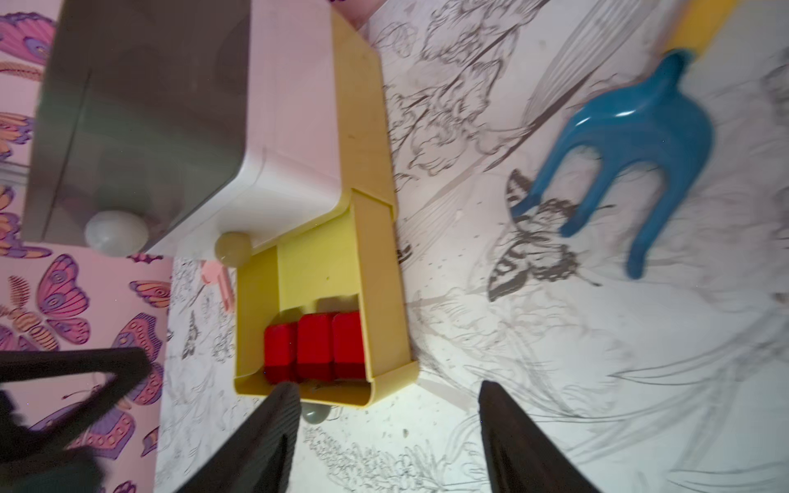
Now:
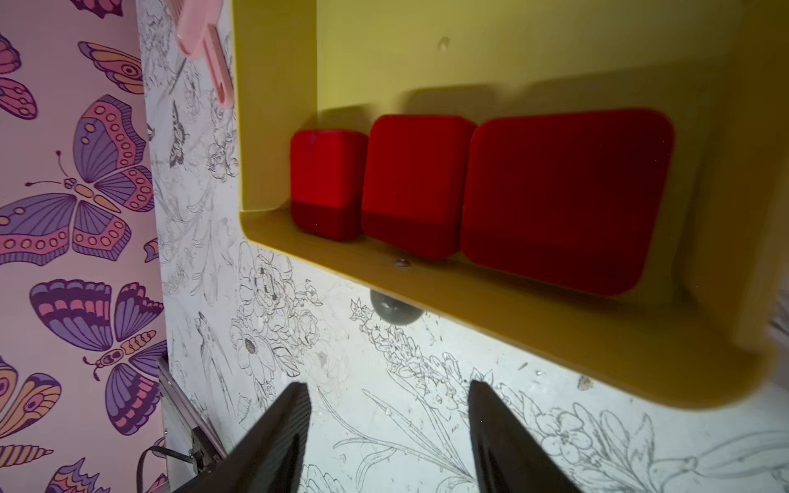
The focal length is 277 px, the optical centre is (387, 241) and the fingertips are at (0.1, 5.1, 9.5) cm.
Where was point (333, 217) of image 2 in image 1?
[285, 371]
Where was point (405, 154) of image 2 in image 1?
[310, 332]
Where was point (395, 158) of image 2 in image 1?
[307, 334]
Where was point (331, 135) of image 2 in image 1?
[282, 326]
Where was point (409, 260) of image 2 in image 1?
[319, 385]
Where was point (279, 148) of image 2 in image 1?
[258, 335]
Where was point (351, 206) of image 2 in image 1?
[292, 363]
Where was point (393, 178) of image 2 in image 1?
[308, 344]
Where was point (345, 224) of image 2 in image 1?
[290, 374]
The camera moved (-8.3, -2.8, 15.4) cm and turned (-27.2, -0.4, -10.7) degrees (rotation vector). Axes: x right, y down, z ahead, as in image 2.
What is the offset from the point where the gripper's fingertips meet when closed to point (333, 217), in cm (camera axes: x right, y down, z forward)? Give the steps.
Same point in image 1: (285, 371)
Lens distortion: small
With the camera's turn undone = (285, 371) rotated by (27.2, 0.4, 10.7) degrees = (287, 213)
Parallax in x = 287 - 333 = -46 px
Pixels from centre = 287 - 387 = -100 px
Depth = (focal length * move right - pixels from centre * move ahead) / parallax = (277 * (-8.3) - (-100) * 15.4) / (-46) = (-2299.1 - (-1540)) / (-46) = -759.1 / (-46) = 16.5 cm
Right of the camera = (x - centre x) * depth / focal length = (333 - 387) * 16.5 / 277 = -3.2 cm
Down from the camera = (y - centre y) * depth / focal length = (217 - 241) * 16.5 / 277 = -1.4 cm
Offset = (right, down, depth) - fingertips = (-3.2, -1.4, 16.5) - (0.1, 5.1, 9.5) = (-3.3, -6.5, 7.0) cm
Between the fingers? no
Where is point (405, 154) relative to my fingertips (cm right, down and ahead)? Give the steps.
Same point in image 1: (310, 332)
Lens distortion: small
With the camera's turn undone = (310, 332) rotated by (27.2, 0.4, 10.7) degrees = (311, 183)
Parallax in x = 311 - 405 = -94 px
Pixels from centre = 311 - 387 = -76 px
Depth = (focal length * move right - pixels from centre * move ahead) / parallax = (277 * (-8.3) - (-76) * 15.4) / (-94) = (-2299.1 - (-1170.4)) / (-94) = -1128.7 / (-94) = 12.0 cm
Right of the camera: about 0.8 cm
Down from the camera: about -3.5 cm
Offset = (right, down, depth) - fingertips = (0.8, -3.5, 12.0) - (0.1, 5.1, 9.5) = (0.7, -8.6, 2.5) cm
Between the fingers? no
